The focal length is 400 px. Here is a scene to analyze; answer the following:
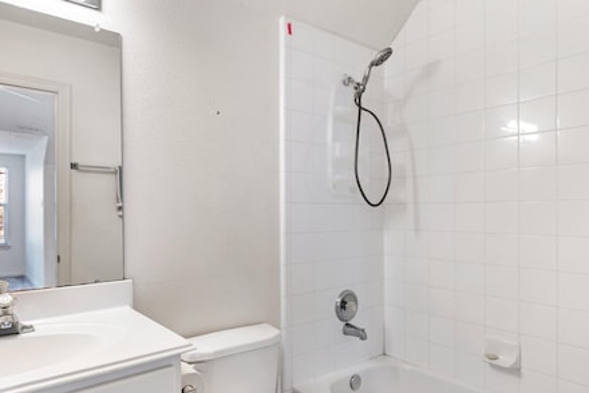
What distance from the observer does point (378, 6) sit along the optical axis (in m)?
2.10

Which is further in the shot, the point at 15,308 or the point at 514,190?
the point at 514,190

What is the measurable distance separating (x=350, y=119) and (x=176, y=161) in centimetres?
98

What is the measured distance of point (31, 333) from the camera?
1115mm

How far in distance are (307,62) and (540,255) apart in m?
1.36

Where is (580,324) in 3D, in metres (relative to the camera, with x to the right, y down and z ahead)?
(1.13, 0.51, 1.61)

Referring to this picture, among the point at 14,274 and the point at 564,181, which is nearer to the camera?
the point at 14,274

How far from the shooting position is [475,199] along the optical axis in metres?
1.93

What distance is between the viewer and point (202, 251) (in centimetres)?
163

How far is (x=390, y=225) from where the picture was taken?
2.29 metres

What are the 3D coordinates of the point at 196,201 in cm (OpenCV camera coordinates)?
(-40, 2, 161)

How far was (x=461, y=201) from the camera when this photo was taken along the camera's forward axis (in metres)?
1.98

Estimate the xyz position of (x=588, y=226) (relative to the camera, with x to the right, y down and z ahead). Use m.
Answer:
(1.14, 0.12, 1.59)

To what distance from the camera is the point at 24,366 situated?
3.47 feet

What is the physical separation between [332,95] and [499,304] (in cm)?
126

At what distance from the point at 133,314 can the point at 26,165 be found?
61cm

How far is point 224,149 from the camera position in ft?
5.58

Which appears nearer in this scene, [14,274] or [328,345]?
[14,274]

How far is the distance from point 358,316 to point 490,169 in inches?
38.8

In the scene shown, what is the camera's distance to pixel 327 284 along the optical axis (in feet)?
6.60

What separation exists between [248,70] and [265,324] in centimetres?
113

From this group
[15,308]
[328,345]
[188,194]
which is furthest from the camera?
[328,345]

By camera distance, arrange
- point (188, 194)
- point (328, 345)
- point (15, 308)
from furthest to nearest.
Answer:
1. point (328, 345)
2. point (188, 194)
3. point (15, 308)
